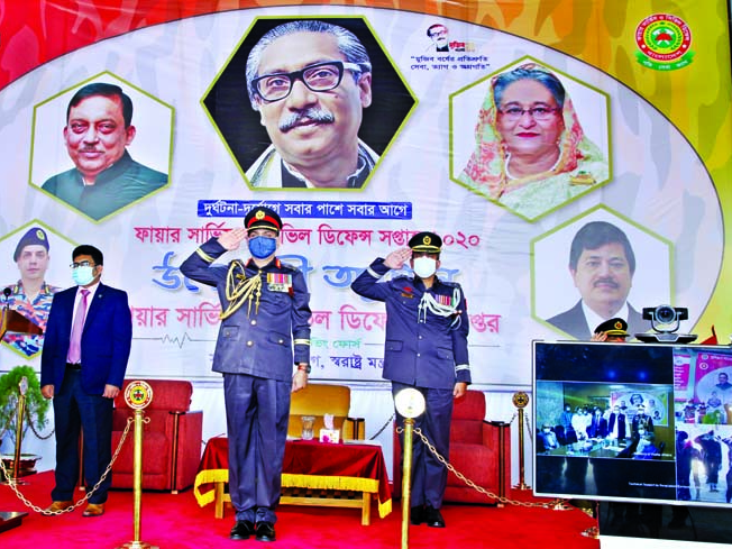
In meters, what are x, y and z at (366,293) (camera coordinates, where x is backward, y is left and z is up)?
(-4.64, 0.00, -0.11)

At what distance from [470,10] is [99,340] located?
414 cm

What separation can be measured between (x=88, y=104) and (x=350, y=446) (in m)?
3.97

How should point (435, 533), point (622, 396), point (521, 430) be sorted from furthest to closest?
point (521, 430) → point (435, 533) → point (622, 396)

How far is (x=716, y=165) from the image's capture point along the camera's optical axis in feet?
20.7

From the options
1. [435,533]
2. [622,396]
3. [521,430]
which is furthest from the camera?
[521,430]

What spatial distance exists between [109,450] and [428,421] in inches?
74.1

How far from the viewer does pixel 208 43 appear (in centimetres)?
670

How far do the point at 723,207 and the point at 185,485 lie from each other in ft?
15.2

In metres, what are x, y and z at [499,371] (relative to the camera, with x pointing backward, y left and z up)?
(-6.25, -1.06, -0.77)

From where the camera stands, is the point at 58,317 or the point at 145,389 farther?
the point at 58,317

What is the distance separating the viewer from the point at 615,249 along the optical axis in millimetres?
6296

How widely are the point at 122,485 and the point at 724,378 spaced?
3.86m

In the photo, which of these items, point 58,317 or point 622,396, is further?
point 58,317

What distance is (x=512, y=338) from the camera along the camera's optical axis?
6.27 m

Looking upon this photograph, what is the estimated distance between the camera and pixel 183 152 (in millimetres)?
6588

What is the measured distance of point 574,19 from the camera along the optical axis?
654 cm

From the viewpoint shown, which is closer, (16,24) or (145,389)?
(145,389)

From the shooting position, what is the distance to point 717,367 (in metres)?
3.29

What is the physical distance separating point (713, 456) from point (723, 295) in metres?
3.33

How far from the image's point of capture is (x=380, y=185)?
648 cm

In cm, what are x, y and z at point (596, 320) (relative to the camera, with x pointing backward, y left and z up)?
(-623, -183, -36)

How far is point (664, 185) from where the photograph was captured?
6328 millimetres
